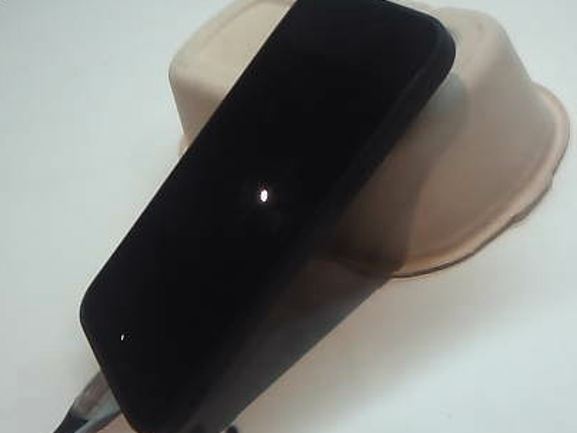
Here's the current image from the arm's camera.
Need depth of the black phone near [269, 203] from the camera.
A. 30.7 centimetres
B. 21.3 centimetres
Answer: B.
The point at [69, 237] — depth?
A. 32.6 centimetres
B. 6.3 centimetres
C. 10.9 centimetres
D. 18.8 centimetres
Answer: A.
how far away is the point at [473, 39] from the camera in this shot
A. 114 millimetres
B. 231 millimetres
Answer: B.
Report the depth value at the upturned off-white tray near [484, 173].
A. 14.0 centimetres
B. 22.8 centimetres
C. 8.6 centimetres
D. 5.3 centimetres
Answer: B.
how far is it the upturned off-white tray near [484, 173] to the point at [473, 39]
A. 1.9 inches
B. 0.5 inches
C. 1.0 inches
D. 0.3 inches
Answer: A.
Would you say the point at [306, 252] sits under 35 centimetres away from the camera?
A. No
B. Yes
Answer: B.
